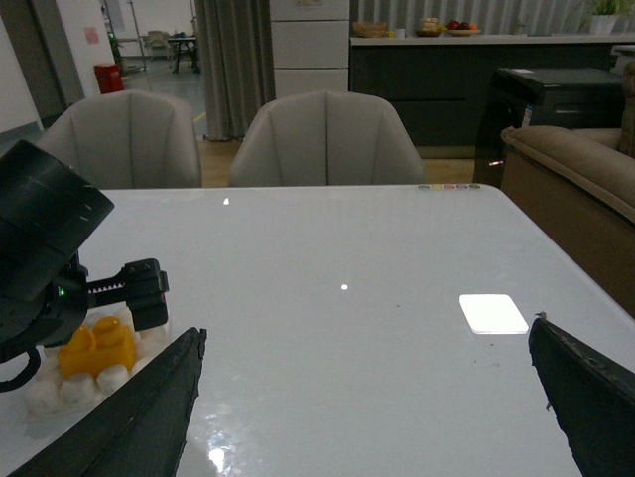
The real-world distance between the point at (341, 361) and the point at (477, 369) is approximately 0.147 metres.
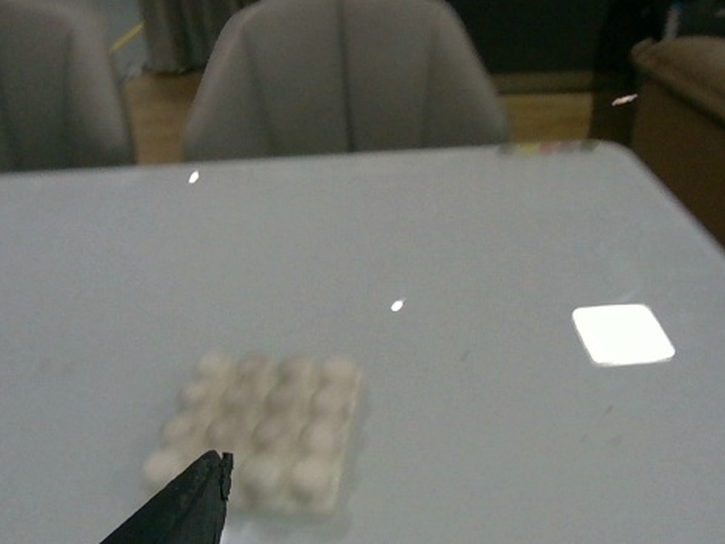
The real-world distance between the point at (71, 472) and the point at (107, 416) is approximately 0.054 metres.
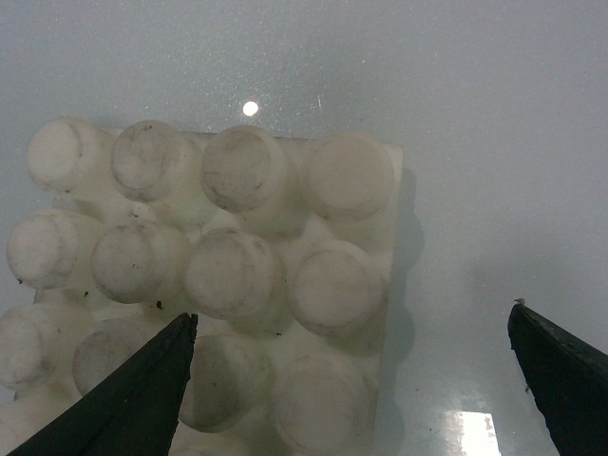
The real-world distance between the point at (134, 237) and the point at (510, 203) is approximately 0.124 metres.
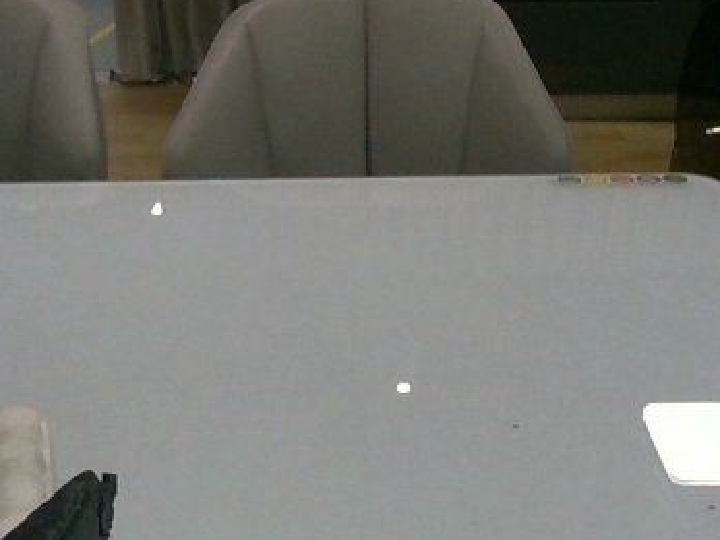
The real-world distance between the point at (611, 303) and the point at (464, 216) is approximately 0.198 metres.
